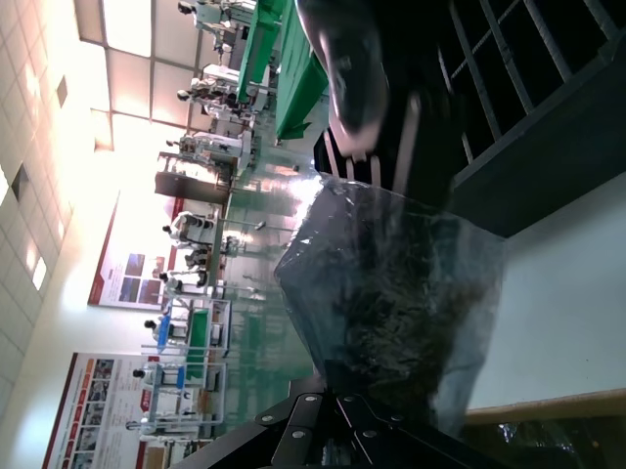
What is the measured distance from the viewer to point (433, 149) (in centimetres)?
19.0

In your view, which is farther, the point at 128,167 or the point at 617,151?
the point at 128,167

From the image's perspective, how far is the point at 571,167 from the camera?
33.2 centimetres

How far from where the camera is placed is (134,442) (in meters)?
6.248

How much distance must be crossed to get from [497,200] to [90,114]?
901.6 centimetres

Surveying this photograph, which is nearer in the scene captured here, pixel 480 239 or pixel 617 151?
pixel 480 239

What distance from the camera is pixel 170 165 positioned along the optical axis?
7681mm

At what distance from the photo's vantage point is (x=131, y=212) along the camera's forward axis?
8014 millimetres

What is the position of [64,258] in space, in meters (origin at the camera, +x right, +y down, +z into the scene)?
(-4.734, 0.495, 7.310)

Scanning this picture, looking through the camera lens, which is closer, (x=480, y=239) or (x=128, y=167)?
(x=480, y=239)

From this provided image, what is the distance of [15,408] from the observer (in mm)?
6083

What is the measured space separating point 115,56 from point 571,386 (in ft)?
27.009

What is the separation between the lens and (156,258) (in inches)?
306.11

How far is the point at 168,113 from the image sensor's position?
7.918 m

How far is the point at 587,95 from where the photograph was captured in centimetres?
25.2

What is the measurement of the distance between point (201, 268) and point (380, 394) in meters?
5.625

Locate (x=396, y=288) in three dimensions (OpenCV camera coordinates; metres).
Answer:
(0.039, 0.026, 0.176)

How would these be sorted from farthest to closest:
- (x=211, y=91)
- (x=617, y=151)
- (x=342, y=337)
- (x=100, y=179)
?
1. (x=100, y=179)
2. (x=211, y=91)
3. (x=617, y=151)
4. (x=342, y=337)

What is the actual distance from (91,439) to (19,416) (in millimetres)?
1196

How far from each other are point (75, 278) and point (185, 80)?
4309mm

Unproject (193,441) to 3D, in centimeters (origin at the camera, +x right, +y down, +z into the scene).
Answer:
(-172.1, 306.4, 558.9)

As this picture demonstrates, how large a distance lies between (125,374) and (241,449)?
7.668 m

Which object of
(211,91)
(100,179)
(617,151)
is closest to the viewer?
(617,151)
